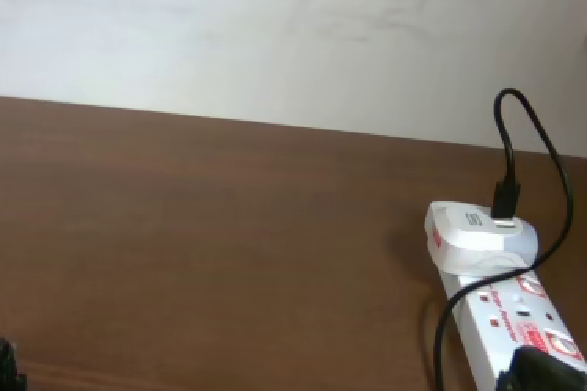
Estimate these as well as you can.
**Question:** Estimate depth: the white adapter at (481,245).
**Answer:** 346mm or so.

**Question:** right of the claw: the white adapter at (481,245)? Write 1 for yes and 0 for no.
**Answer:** 1

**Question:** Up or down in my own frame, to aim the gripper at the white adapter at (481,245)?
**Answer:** It's down.

